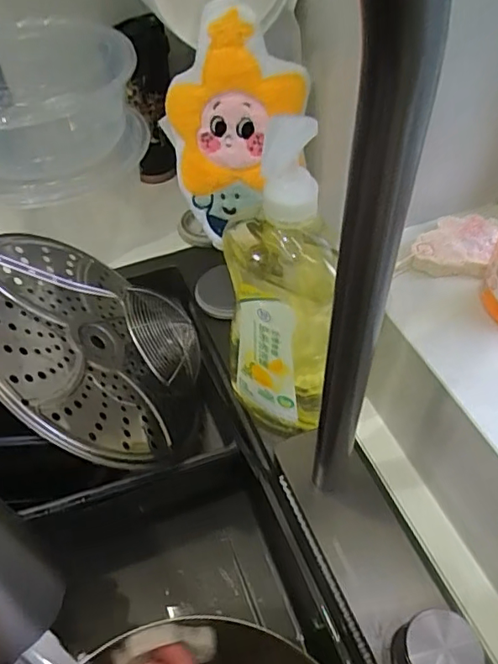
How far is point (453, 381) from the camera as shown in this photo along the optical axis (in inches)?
15.48

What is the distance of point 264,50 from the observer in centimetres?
39.8

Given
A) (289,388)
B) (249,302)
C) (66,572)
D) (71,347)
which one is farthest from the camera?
(66,572)

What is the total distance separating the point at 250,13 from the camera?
15.40 inches

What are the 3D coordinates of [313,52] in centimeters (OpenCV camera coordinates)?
(5.0, -21.6, 44.0)

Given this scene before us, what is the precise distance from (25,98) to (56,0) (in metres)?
0.200

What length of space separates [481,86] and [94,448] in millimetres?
440

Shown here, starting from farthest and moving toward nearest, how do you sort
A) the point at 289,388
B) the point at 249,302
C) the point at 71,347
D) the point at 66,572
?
the point at 66,572 > the point at 71,347 > the point at 289,388 > the point at 249,302

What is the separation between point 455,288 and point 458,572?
0.229 m

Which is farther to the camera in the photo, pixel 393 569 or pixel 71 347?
pixel 71 347

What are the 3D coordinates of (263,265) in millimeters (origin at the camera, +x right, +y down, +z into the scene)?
(10, -50, 419)

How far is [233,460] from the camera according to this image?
545 millimetres

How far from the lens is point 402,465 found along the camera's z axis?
0.468 meters

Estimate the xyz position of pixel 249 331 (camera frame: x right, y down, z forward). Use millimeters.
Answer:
(0, 1, 431)

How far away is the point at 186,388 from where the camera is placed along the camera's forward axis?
60.4cm

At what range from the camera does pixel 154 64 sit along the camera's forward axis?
0.702 m

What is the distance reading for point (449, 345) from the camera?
1.382 ft

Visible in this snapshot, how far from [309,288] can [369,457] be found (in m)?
0.184

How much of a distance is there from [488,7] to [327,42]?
11.4cm

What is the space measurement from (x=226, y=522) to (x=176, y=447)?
169 mm

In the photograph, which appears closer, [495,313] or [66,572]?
[495,313]

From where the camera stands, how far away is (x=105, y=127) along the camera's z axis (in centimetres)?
61.1
